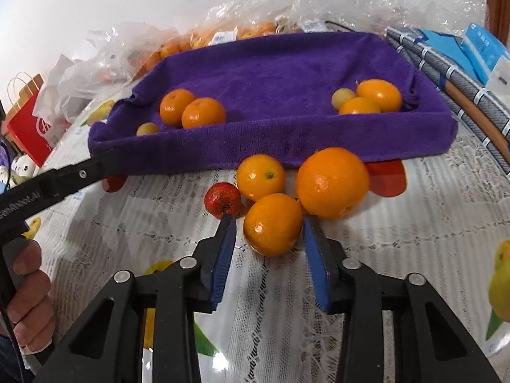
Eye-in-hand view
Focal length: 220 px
**After mirroring the image left-to-right, would the small red fruit @ 223,199 sit to the right or left of the big orange @ 333,182?**
right

**If you reflected this image in a mirror held along its bottom edge, would the reflection show the big orange @ 333,182 to the right or left of the small red fruit @ 223,199?**
right

